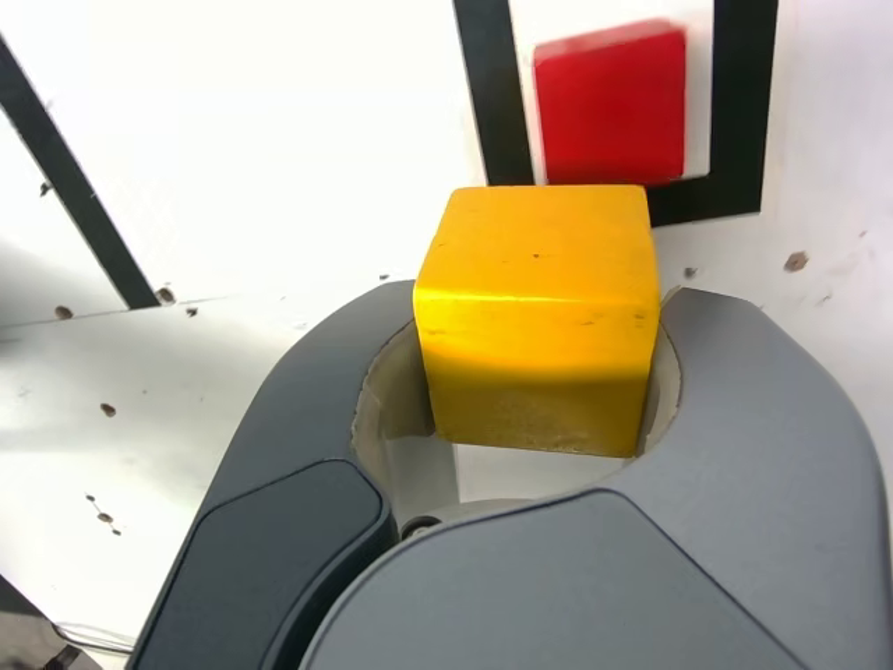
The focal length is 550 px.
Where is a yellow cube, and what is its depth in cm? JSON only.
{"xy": [539, 318], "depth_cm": 9.0}
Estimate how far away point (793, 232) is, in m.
0.202
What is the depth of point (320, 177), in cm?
21.8
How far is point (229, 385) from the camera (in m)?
0.292
